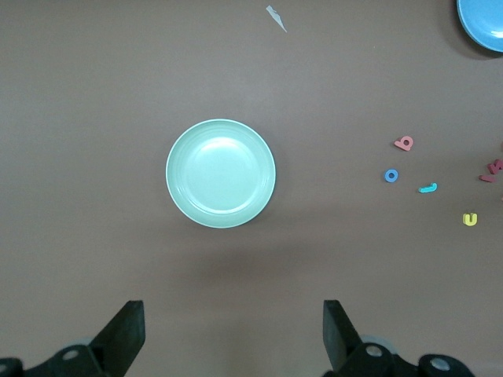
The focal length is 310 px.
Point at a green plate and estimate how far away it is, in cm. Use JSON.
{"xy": [221, 170], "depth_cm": 56.7}
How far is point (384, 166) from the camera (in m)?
0.582
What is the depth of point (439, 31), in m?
0.551
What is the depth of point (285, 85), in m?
0.556
